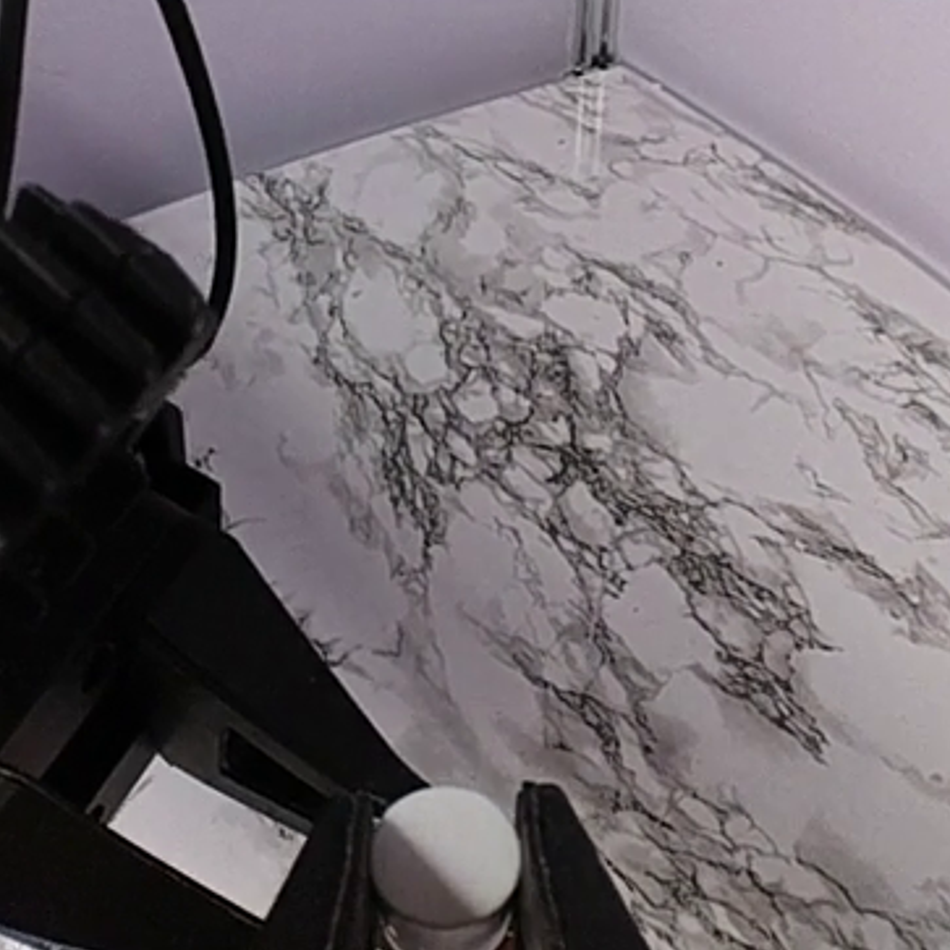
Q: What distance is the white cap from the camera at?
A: 7.8 cm.
